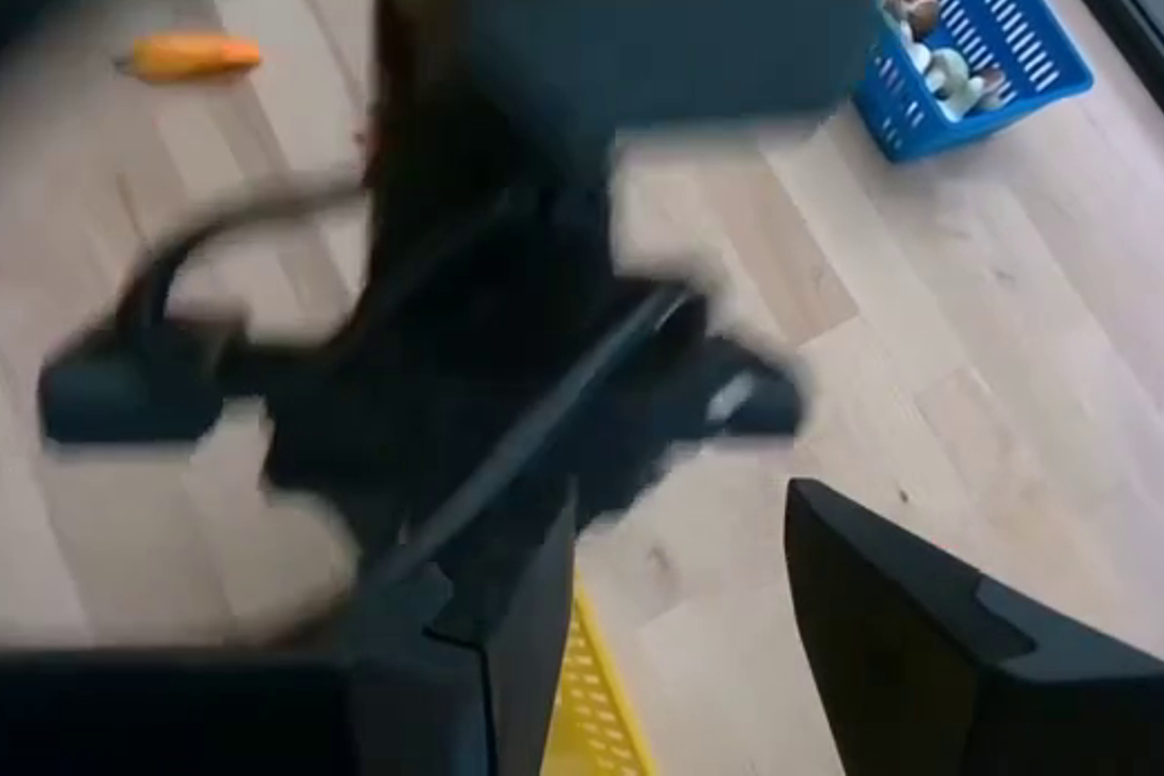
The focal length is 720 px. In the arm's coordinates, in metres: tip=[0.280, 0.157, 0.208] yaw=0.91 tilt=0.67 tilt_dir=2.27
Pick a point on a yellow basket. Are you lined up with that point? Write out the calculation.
Yellow basket: pixel (594, 743)
Spot straight below the gripper: (565, 561)
Gap right in the image ≈ 0.011 m
Gap up in the image ≈ -0.071 m
Image right, in the arm's axes = (cos(yaw), sin(yaw)) = (cos(0.91), sin(0.91)) = (0.614, 0.790)
Image up, in the arm's axes = (-sin(yaw), cos(yaw)) = (-0.790, 0.614)
Move = gap right × image right + gap up × image up = 0.011 × (0.614, 0.790) + (-0.071) × (-0.790, 0.614) = (0.063, -0.035) m
Target = tip + move = (0.280, 0.157) + (0.063, -0.035) = (0.343, 0.122) m
Length of the move = √(0.063² + (-0.035)²) = 0.072 m
Lined up (within 0.02 m)? 0.072 ≥ 0.02, so no
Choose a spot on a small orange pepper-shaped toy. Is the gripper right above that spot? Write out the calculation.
Small orange pepper-shaped toy: pixel (181, 54)
Spot straight below the gripper: (565, 561)
Gap right in the image ≈ -0.189 m
Gap up in the image ≈ 0.228 m
Image right, in the arm's axes = (cos(yaw), sin(yaw)) = (cos(0.91), sin(0.91)) = (0.614, 0.790)
Image up, in the arm's axes = (-sin(yaw), cos(yaw)) = (-0.790, 0.614)
Move = gap right × image right + gap up × image up = -0.189 × (0.614, 0.790) + 0.228 × (-0.790, 0.614) = (-0.296, -0.009) m
Target = tip + move = (0.280, 0.157) + (-0.296, -0.009) = (-0.016, 0.148) m
Length of the move = √((-0.296)² + (-0.009)²) = 0.296 m
Lined up (within 0.02 m)? 0.296 ≥ 0.02, so no
